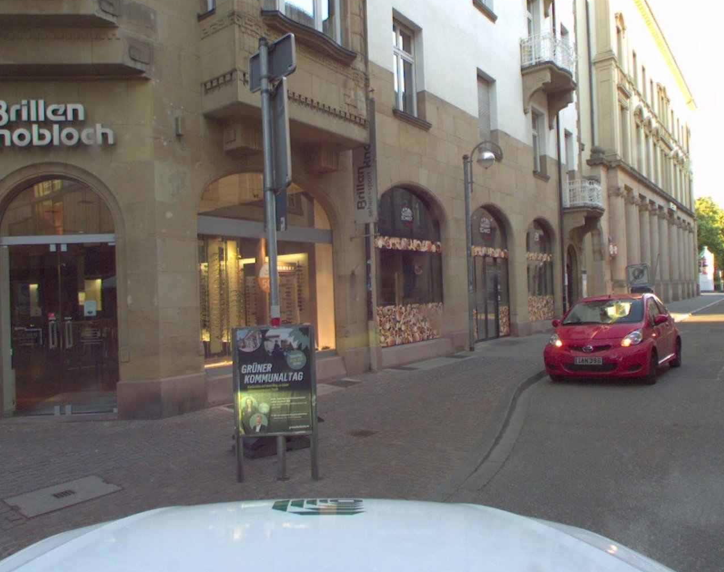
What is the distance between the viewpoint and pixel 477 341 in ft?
48.2

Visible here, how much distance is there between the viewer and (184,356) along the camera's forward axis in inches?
276

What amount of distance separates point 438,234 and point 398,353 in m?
3.48

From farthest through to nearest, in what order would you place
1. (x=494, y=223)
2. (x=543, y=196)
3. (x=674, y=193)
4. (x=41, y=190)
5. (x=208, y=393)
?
(x=674, y=193) → (x=543, y=196) → (x=494, y=223) → (x=41, y=190) → (x=208, y=393)

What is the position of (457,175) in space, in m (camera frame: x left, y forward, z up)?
(-2.28, 13.74, 2.66)

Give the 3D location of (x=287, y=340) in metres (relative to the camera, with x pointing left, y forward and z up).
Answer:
(0.65, 4.65, -0.45)

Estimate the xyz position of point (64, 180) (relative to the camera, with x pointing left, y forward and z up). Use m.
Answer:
(3.93, 6.95, 1.38)

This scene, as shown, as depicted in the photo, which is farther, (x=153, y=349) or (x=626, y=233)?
(x=626, y=233)

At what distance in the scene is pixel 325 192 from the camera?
956cm

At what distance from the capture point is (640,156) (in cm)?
3343

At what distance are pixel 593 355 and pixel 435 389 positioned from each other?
2679 mm

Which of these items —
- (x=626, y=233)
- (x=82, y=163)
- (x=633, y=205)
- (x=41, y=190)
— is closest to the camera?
(x=82, y=163)

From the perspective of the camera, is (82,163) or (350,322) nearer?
(82,163)

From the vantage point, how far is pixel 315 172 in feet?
30.4

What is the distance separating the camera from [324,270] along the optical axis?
1012 centimetres

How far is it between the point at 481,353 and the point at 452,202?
357 centimetres

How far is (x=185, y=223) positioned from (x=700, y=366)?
30.9 ft

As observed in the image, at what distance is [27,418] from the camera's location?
6.45m

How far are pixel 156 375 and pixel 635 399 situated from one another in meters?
6.31

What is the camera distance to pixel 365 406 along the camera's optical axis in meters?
7.27

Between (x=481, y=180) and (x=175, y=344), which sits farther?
(x=481, y=180)

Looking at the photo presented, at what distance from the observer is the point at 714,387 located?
27.6 ft

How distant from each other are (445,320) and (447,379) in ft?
13.7
